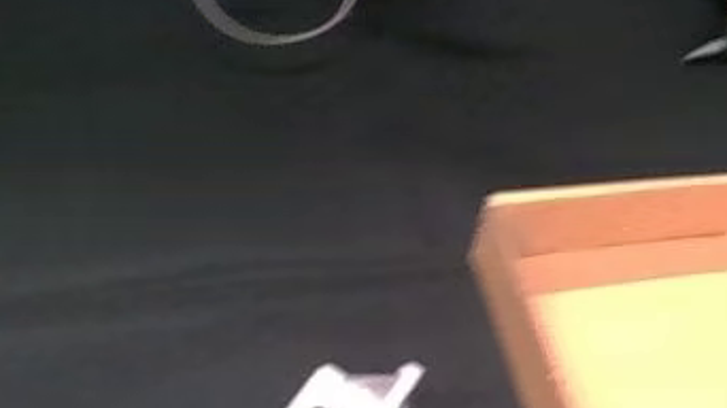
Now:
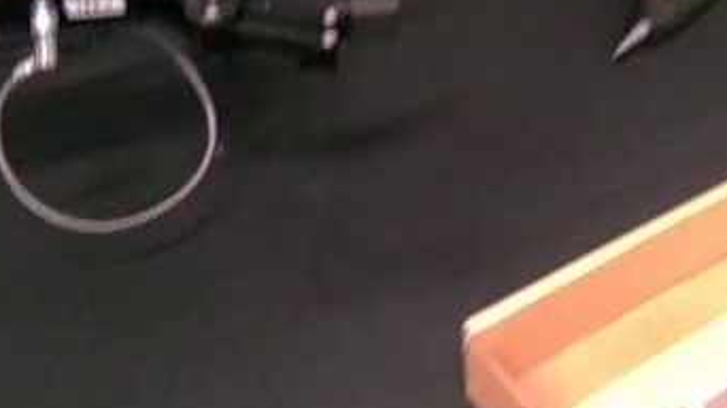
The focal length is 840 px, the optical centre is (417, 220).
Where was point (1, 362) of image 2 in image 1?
[137, 107]
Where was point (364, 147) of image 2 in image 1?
[460, 55]
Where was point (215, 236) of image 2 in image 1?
[323, 78]
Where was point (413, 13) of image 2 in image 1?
out of view
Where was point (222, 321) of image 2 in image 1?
[309, 139]
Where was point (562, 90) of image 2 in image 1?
[634, 70]
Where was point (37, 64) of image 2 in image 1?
out of view
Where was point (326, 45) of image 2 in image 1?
out of view
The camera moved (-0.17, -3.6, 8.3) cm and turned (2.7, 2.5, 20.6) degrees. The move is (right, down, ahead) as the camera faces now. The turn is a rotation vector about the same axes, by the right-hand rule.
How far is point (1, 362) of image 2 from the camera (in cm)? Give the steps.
In image 1: (137, 107)
Lens distortion: small
With the camera's turn undone = (137, 107) rotated by (-2.7, -2.5, -20.6) degrees = (82, 258)
Shift in y = 258 - 362 = -104 px
Pixels from centre = 258 - 220 = 38 px
Depth = (focal length * move down - pixels from centre * move ahead) / shift = (840 * (-3.6) - 38 * 8.3) / (-104) = (-3024 - 315.4) / (-104) = -3339.4 / (-104) = 32.1 cm
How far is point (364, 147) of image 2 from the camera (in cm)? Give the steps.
In image 1: (460, 55)
Lens distortion: small
With the camera's turn undone = (460, 55) rotated by (-2.7, -2.5, -20.6) degrees = (371, 97)
Shift in y = 97 - 147 = -50 px
Pixels from centre = 97 - 220 = -123 px
Depth = (focal length * move down - pixels from centre * move ahead) / shift = (840 * (-3.6) - (-123) * 8.3) / (-50) = (-3024 - (-1020.9)) / (-50) = -2003.1 / (-50) = 40.1 cm
